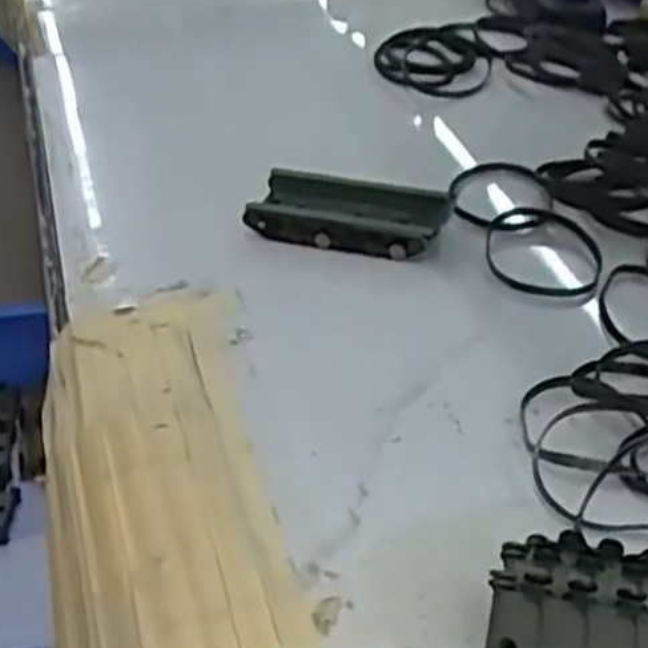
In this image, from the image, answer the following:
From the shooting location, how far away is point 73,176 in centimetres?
57.7

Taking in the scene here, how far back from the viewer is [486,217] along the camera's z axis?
502 mm

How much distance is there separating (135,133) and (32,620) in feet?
1.581

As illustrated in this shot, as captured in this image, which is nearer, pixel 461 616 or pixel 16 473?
pixel 461 616

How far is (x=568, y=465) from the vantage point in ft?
1.186

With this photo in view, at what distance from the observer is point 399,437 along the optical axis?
385 millimetres

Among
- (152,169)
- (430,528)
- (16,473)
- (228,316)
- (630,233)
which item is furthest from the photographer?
(152,169)

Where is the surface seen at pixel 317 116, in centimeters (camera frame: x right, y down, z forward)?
(-0.6, -19.6, 96.5)

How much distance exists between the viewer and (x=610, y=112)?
0.613 meters

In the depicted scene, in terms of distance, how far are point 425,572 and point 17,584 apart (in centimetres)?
37.7

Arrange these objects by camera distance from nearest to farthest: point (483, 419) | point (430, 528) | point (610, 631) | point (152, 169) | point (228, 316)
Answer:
point (610, 631)
point (430, 528)
point (483, 419)
point (228, 316)
point (152, 169)

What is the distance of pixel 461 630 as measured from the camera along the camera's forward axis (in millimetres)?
310

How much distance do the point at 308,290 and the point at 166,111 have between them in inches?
20.05

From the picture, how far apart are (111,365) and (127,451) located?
6.2 cm

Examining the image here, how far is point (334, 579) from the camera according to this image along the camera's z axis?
1.087 ft

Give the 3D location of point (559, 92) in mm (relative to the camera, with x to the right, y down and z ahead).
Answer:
(145, -142, 623)

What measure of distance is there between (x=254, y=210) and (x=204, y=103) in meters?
0.472

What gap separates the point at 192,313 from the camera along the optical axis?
45.0cm

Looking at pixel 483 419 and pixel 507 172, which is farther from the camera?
pixel 507 172

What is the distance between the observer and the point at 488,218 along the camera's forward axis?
1.648 feet

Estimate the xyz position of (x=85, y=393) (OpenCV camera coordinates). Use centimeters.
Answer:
(-9.5, 2.8, 40.6)

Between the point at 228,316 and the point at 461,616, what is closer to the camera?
the point at 461,616
